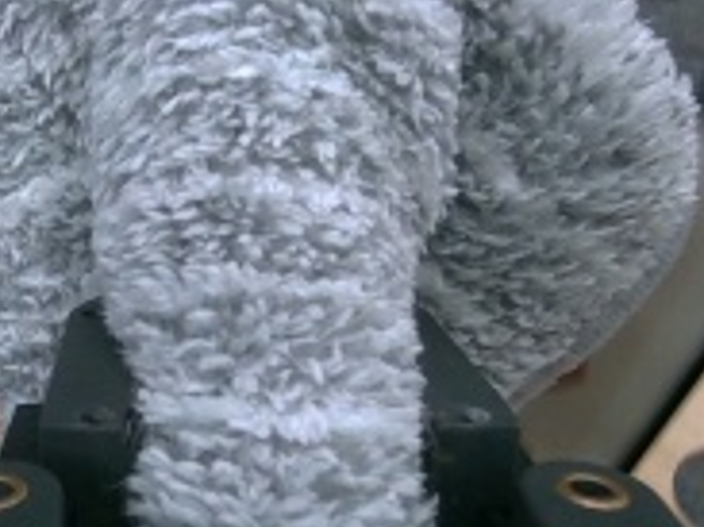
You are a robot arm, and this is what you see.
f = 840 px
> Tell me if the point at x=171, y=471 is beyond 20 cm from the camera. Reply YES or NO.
NO
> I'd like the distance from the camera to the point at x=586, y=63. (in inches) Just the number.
3.7
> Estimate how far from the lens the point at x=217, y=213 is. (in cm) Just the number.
8.1
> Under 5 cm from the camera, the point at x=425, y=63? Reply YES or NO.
NO
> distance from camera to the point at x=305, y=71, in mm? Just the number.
85
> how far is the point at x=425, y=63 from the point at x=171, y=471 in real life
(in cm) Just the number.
4.7
